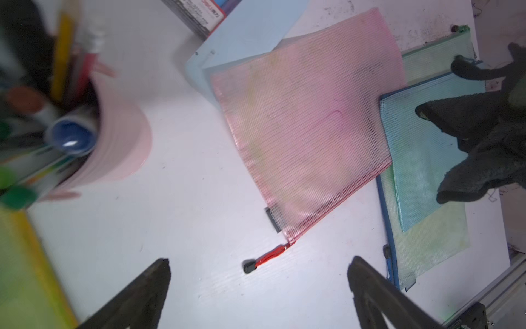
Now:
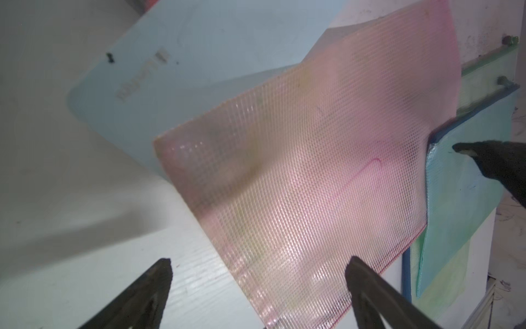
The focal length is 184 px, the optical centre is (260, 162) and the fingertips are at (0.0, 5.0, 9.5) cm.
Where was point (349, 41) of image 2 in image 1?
[304, 42]
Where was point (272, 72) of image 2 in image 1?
[256, 56]
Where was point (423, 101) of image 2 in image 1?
[370, 74]
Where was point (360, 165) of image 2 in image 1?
[325, 114]
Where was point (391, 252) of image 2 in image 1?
[362, 177]
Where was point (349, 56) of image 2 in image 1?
[306, 49]
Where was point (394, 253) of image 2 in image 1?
[364, 179]
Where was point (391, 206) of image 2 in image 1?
[355, 144]
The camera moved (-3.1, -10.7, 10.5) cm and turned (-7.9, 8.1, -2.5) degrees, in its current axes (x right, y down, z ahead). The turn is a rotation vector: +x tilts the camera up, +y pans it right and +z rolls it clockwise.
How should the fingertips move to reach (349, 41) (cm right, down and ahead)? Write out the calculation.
Match in image 1: (304, 42)
Lens distortion: small
Without the rotation = (304, 42) rotated by (7.9, -8.1, 2.5) degrees = (287, 8)
Parallax in x = 287 − 349 = -62 px
Pixels from centre = 287 − 260 = 27 px
Depth = (focal length × move right − pixels from centre × move ahead) ÷ parallax = (184 × (-3.1) − 27 × 10.5) ÷ (-62) = (-570.4 − 283.5) ÷ (-62) = -853.9 ÷ (-62) = 13.8 cm
Right of the camera ≈ 6.7 cm
Down from the camera ≈ -8.5 cm
From the fingertips = (right, down, depth) − fingertips = (6.7, -8.5, 13.8) − (0.0, 5.0, 9.5) = (6.7, -13.5, 4.3) cm
If I closed now, would that point be between the fingertips? no
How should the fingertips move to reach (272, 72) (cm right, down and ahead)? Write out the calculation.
Match in image 1: (256, 56)
Lens distortion: small, but non-square pixels can throw off triangulation
Estimated depth ≈ 11.5 cm
Right of the camera ≈ 0.8 cm
Down from the camera ≈ -5.3 cm
From the fingertips = (right, down, depth) − fingertips = (0.8, -5.3, 11.5) − (0.0, 5.0, 9.5) = (0.8, -10.3, 2.0) cm
If I closed now, would that point be between the fingertips? no
